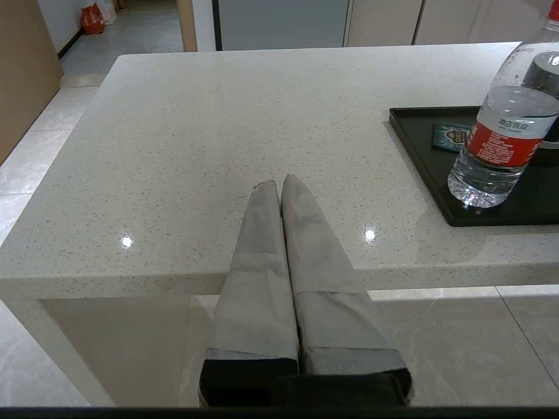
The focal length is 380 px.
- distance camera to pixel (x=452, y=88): 68.9 centimetres
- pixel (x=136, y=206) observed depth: 43.0 centimetres
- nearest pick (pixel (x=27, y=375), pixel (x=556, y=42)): pixel (x=556, y=42)
